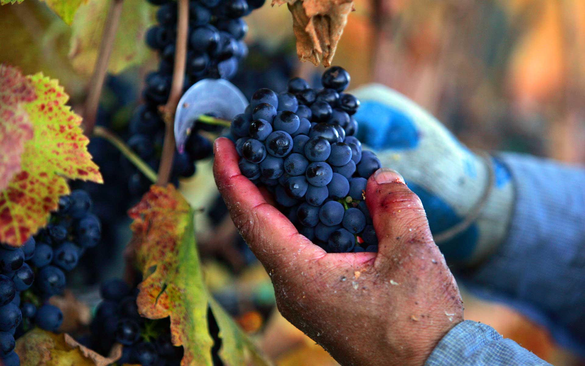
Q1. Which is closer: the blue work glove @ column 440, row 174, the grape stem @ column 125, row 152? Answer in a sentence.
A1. From the camera's viewpoint, the closer of the blue work glove @ column 440, row 174 and the grape stem @ column 125, row 152 is the grape stem.

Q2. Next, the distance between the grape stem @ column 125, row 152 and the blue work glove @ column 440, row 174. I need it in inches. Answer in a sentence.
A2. The direct distance between the grape stem @ column 125, row 152 and the blue work glove @ column 440, row 174 works out to 9.6 in.

